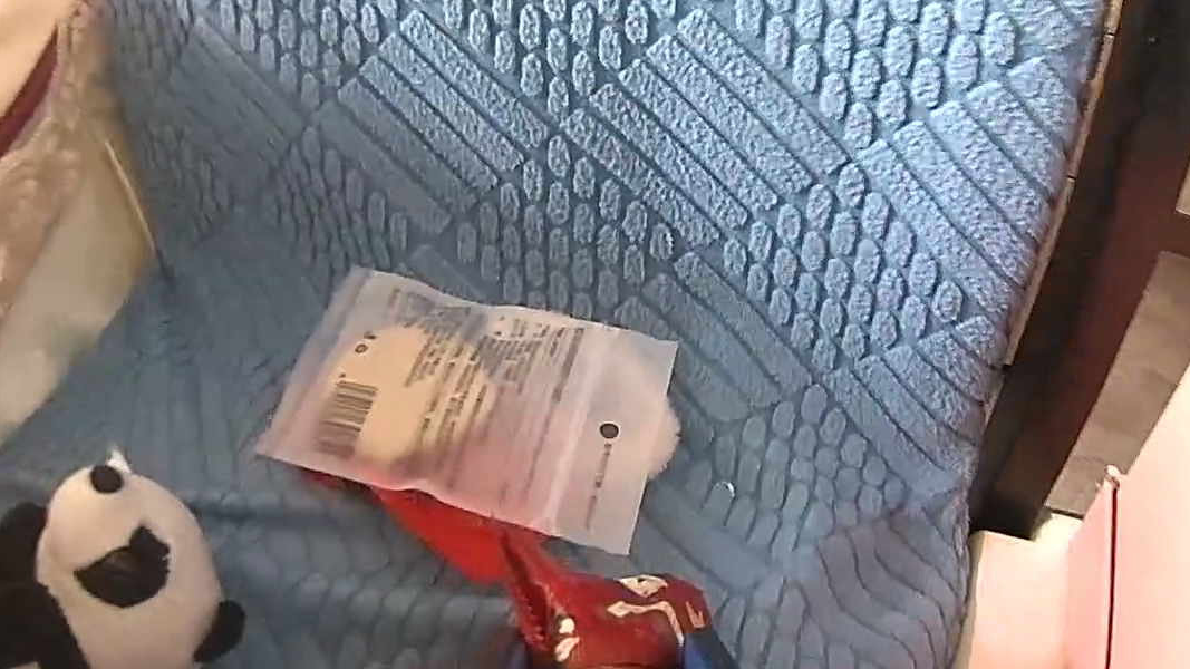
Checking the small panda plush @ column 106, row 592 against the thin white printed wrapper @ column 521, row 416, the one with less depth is the small panda plush.
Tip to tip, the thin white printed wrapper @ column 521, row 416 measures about 5 in.
